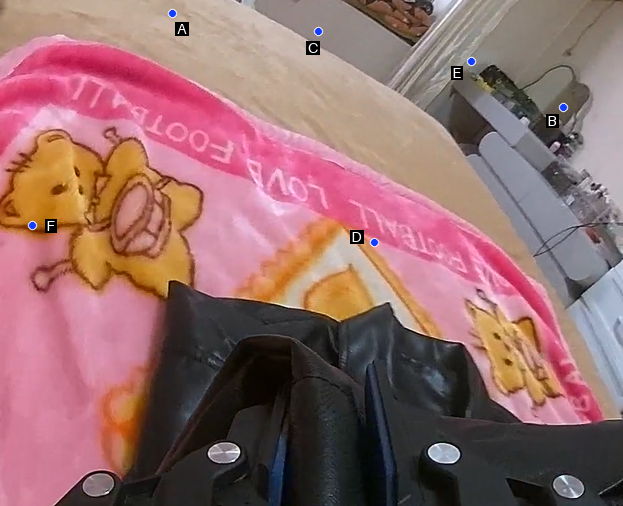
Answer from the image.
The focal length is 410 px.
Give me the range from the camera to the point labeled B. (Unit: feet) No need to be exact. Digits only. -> 7
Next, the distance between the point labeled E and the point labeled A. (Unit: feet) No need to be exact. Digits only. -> 8
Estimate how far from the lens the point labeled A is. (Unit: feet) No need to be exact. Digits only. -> 3
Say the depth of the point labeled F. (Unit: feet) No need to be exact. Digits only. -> 1
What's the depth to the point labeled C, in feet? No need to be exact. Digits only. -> 8
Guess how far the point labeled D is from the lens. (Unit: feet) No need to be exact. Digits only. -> 2
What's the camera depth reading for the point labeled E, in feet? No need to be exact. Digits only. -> 8
